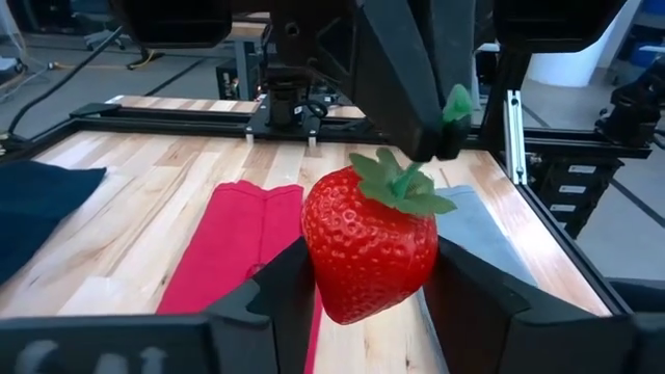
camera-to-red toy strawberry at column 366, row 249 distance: 8.3 cm
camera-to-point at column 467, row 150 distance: 59.0 cm
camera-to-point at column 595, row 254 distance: 162.3 cm
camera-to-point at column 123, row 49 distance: 401.2 cm
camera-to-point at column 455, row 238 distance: 37.5 cm
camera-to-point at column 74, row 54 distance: 390.6 cm
